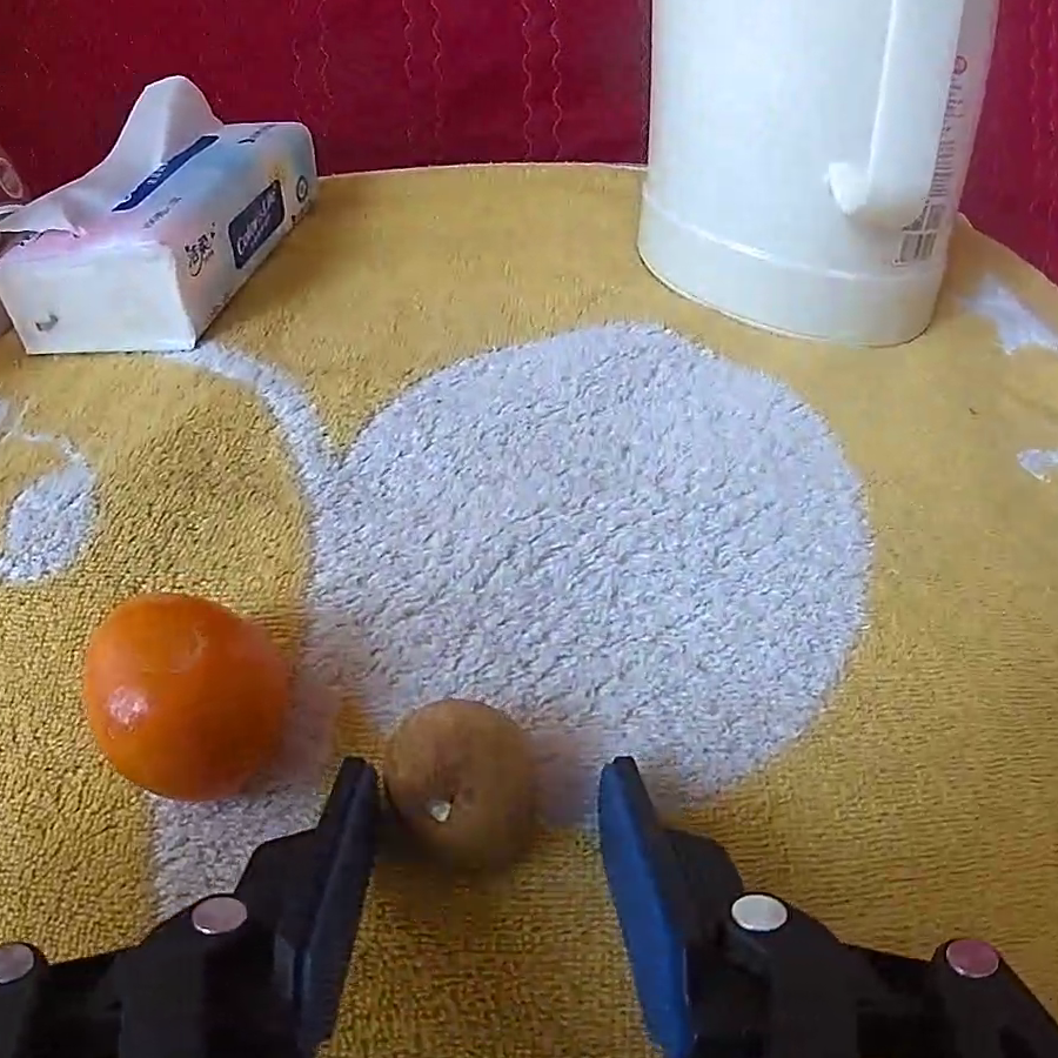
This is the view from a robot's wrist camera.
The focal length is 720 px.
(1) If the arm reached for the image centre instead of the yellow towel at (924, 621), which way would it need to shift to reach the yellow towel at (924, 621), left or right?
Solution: right
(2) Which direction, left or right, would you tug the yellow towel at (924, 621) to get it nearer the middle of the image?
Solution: left
